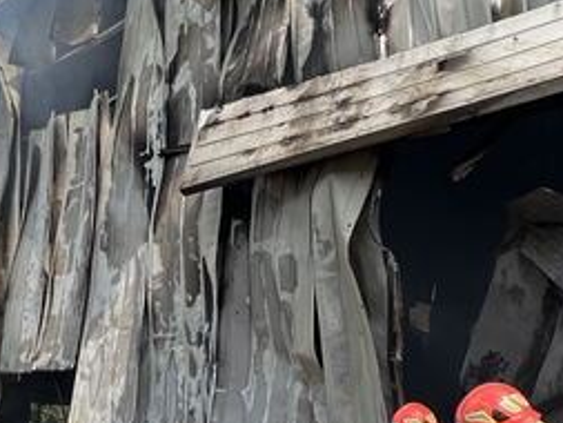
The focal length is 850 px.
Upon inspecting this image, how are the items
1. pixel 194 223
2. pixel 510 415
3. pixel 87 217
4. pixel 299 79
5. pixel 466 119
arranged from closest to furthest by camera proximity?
pixel 510 415
pixel 466 119
pixel 299 79
pixel 194 223
pixel 87 217

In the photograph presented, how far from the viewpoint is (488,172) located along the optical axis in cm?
671

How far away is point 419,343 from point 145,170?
4052 millimetres

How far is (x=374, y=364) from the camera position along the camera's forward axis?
6181 mm

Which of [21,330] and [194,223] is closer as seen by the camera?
[194,223]

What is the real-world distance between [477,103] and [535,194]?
1.08m

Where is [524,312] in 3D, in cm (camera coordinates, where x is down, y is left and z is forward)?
(74, -175, 619)

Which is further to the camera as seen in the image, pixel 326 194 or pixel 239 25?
pixel 239 25

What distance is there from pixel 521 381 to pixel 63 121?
798 cm

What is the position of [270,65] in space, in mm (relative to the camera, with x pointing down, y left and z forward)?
(-1274, 105, 7477)

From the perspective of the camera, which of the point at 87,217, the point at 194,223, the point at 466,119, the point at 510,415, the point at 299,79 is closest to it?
the point at 510,415

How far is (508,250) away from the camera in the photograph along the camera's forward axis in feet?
21.0

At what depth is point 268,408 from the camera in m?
7.04

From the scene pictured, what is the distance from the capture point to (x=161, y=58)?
31.7 ft

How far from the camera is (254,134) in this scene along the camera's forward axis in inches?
283

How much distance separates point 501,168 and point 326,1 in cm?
195

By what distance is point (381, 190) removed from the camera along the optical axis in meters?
6.44

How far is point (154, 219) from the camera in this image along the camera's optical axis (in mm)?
9098

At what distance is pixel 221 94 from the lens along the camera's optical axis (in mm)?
8131

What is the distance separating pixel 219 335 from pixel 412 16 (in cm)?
330

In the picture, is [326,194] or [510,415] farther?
[326,194]

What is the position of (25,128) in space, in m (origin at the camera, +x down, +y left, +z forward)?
(-1.24, 3.82, 12.54)

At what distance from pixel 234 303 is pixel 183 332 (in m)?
0.98
